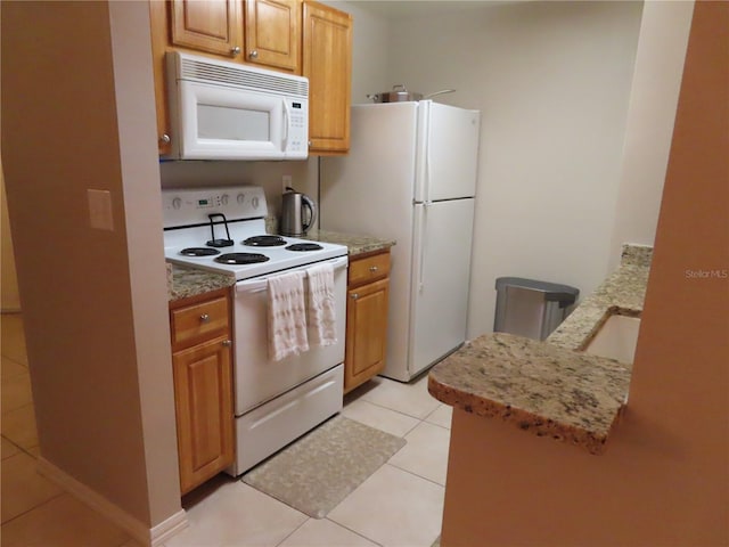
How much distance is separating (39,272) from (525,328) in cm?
264

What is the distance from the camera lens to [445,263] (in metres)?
3.23

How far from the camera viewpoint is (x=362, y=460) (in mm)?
2320

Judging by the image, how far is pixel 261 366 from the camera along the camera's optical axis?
2139 mm

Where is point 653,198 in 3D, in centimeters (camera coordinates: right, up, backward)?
(121, 31, -211)

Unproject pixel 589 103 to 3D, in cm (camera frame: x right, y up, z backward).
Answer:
(134, 101, -299)

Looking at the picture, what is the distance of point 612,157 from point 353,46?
175 centimetres

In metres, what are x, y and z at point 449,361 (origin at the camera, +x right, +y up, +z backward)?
(0.13, -0.14, -0.77)

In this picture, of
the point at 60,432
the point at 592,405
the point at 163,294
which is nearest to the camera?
the point at 592,405

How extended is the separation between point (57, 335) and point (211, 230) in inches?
33.6

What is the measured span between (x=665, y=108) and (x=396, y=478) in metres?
1.90

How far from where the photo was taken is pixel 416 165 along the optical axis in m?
2.83

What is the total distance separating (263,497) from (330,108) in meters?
1.94

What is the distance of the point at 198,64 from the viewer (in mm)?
1949

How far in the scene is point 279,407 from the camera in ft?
7.53

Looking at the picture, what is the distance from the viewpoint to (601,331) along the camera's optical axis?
152 cm

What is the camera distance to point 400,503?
6.73 ft

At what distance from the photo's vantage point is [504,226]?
11.2 ft

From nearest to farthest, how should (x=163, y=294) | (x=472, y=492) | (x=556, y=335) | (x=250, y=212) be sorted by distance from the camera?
(x=472, y=492) → (x=556, y=335) → (x=163, y=294) → (x=250, y=212)

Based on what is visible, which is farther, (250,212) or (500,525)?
(250,212)

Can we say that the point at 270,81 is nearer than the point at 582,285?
Yes

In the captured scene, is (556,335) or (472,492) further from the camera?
(556,335)

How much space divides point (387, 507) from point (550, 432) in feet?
5.24
